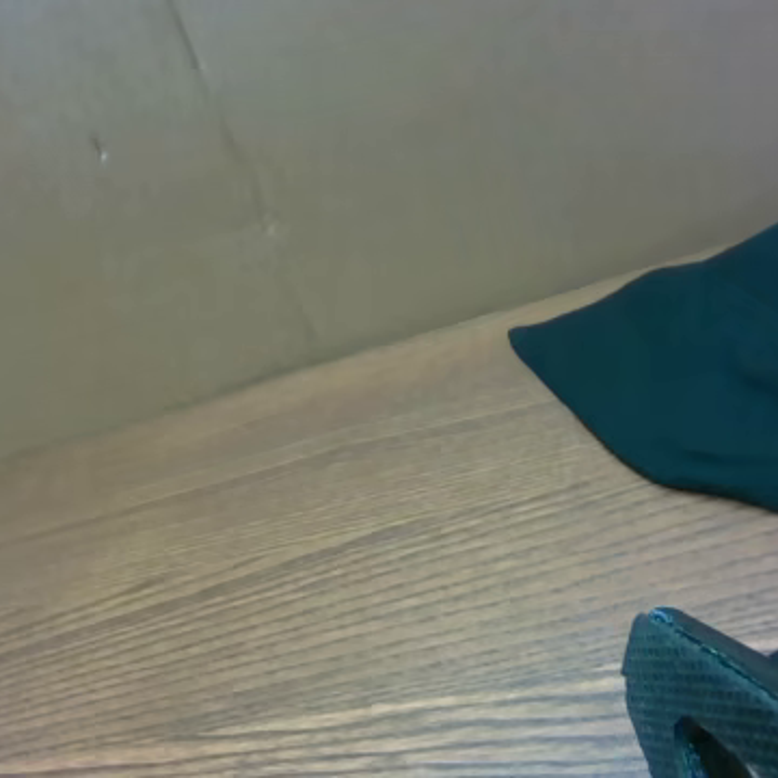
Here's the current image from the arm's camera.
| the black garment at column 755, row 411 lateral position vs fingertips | right: 24.1 cm |
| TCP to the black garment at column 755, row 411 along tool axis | 26.0 cm |
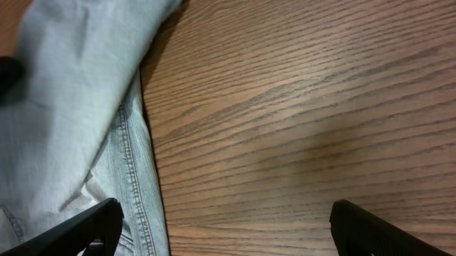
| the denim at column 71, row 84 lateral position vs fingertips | left: 17.5 cm |
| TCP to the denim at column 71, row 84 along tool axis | 18.2 cm |
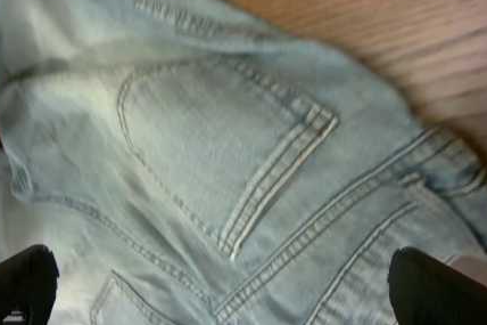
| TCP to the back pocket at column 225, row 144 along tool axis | 14.9 cm |
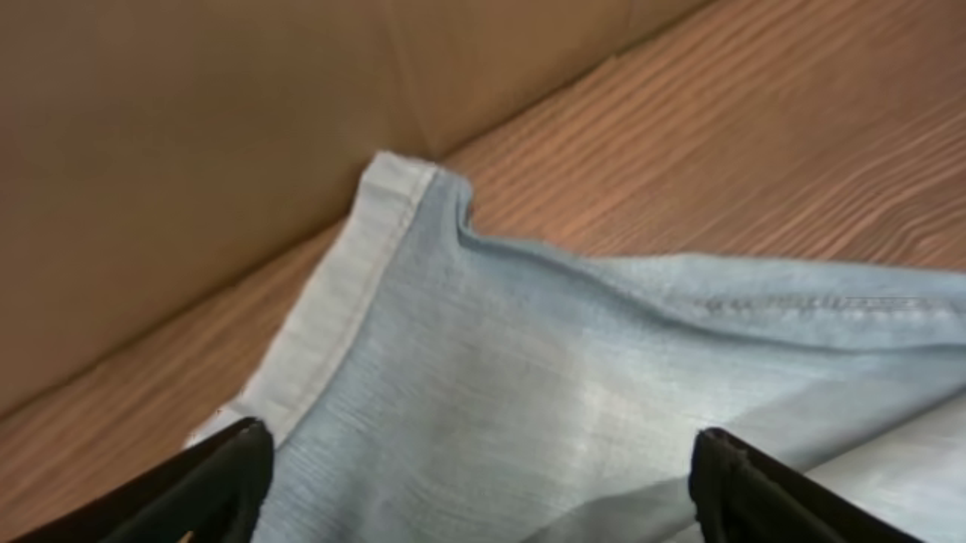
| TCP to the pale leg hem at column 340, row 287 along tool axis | 15.7 cm |
